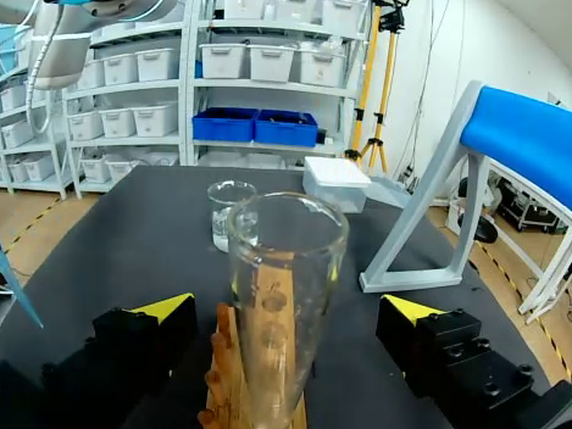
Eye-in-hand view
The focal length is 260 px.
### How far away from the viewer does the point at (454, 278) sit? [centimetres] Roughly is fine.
That's 31 cm.

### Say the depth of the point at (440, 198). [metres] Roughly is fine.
The camera is 2.49 m from the point at (440, 198).

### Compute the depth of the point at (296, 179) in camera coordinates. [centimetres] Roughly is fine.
Close to 59 cm.

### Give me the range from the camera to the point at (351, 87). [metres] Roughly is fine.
1.88 m from the camera.

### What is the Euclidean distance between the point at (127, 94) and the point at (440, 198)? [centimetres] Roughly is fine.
Just about 336 cm.

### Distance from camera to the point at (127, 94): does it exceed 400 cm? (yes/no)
no

